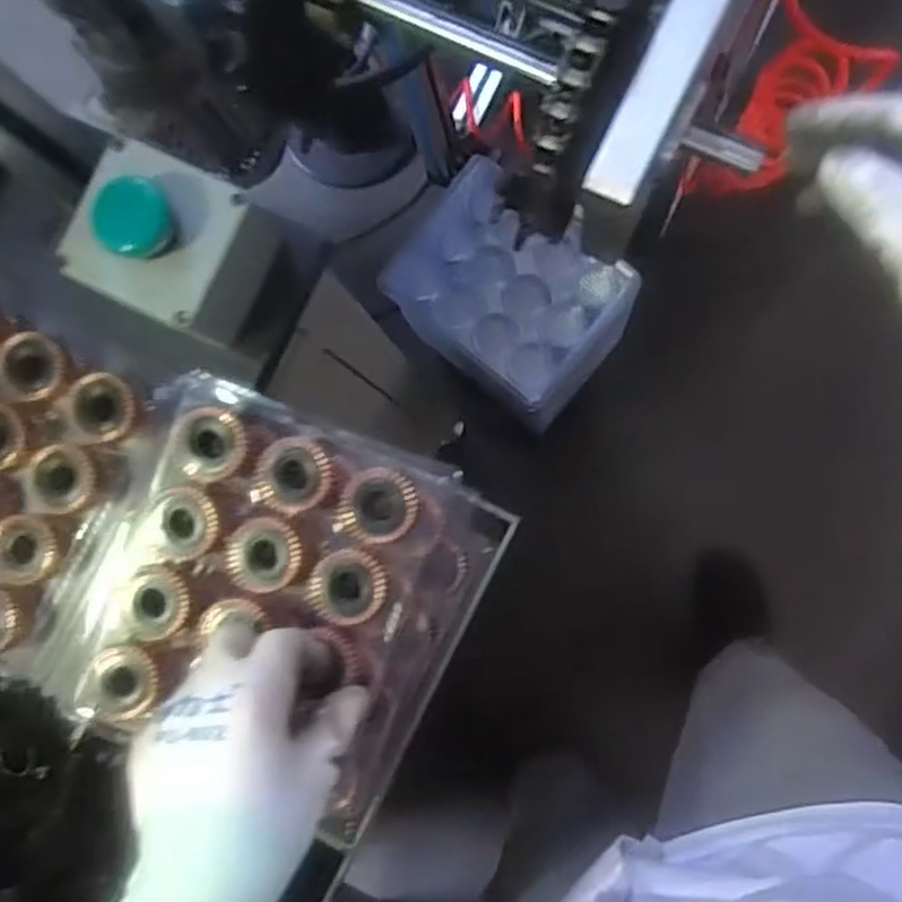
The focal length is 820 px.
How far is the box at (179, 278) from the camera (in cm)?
42.4
